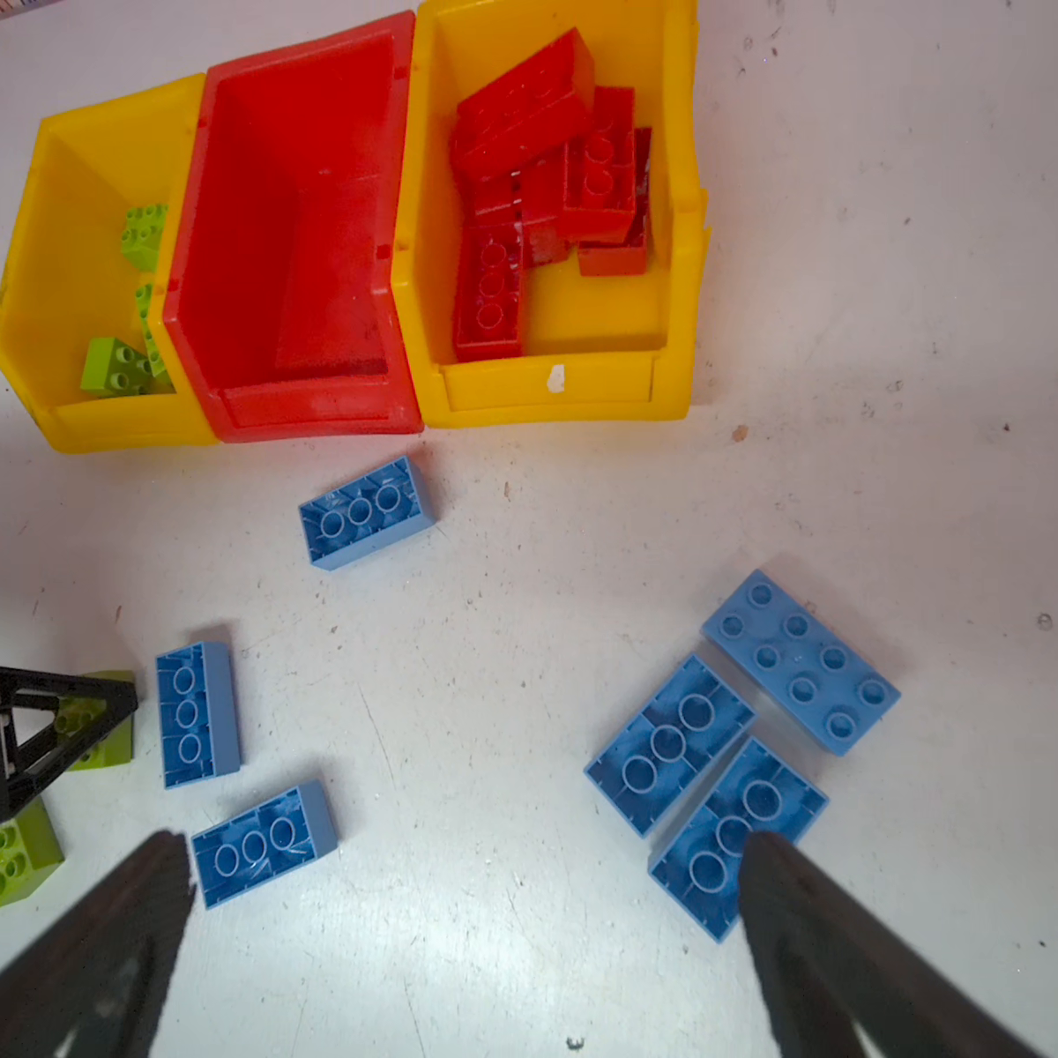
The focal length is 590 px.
Cropping away the half of the image with the blue brick at x=816, y=677, which half would be kept, right or left?
Answer:
left
On a slide of this picture viewed from its reverse side, which way from the blue brick at x=816, y=677 is the green brick at x=17, y=857, left or right?
Answer:
right
When adding a border on one side to centre the green brick at x=17, y=857, which side is left without a border, left or right?
Answer:
right
